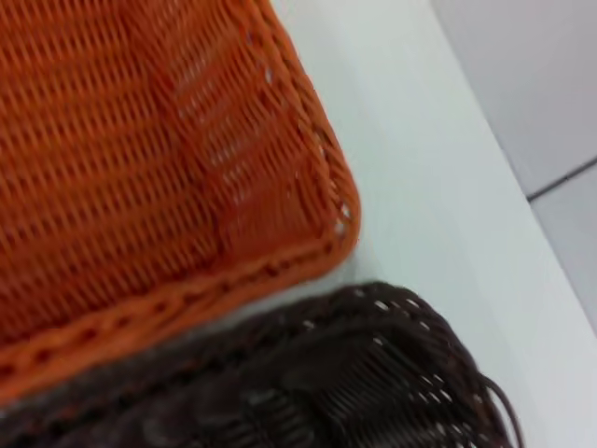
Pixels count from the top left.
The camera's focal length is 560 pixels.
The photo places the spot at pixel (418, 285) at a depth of 34.3cm.
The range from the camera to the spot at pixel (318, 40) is 37.9cm.
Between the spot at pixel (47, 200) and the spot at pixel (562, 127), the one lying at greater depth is the spot at pixel (562, 127).
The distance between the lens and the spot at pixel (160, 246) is 29.3cm.
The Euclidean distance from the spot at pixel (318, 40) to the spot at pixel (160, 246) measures 18.1cm.
